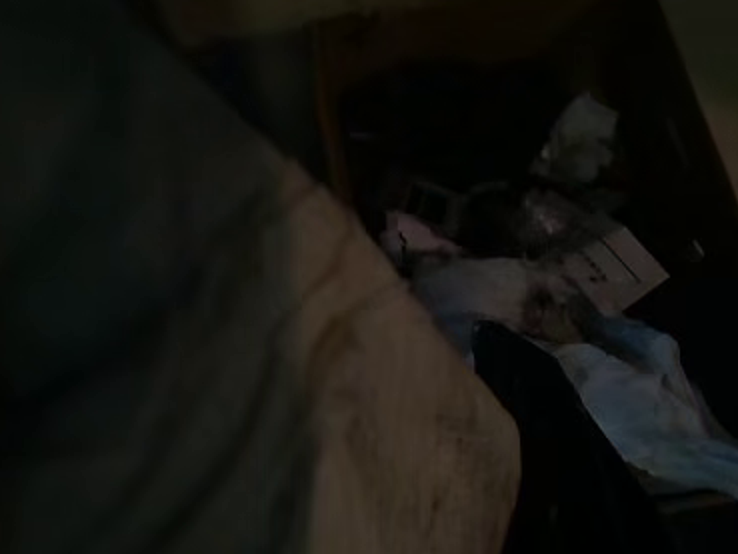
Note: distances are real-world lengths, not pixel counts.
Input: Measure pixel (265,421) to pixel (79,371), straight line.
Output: 1.5 cm.
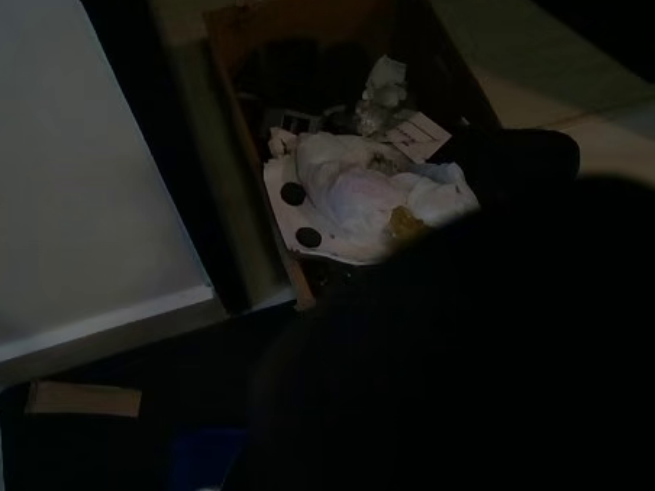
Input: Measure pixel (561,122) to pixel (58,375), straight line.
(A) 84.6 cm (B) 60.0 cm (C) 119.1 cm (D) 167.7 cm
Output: A
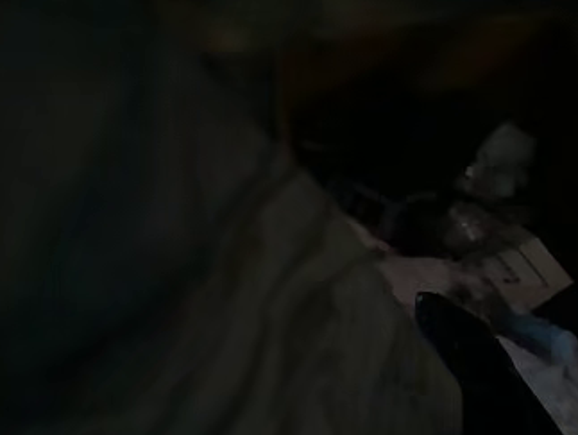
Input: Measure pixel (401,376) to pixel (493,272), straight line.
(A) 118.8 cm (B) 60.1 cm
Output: B
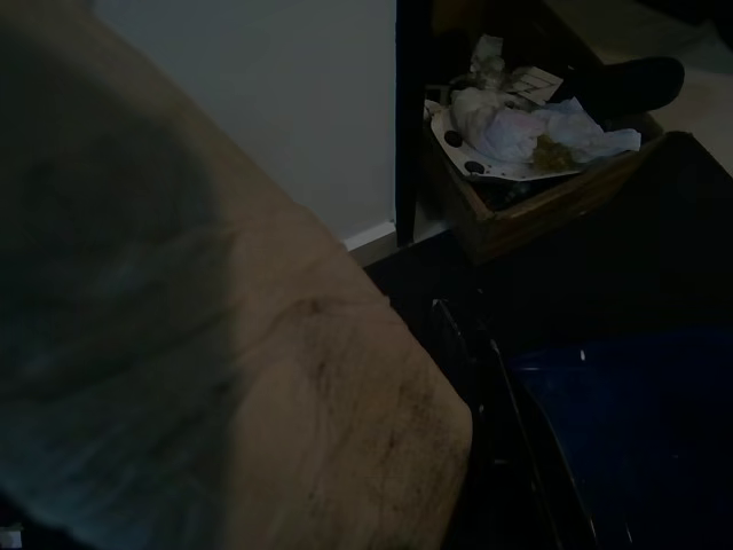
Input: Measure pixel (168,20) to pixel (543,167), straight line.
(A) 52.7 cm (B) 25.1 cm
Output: A
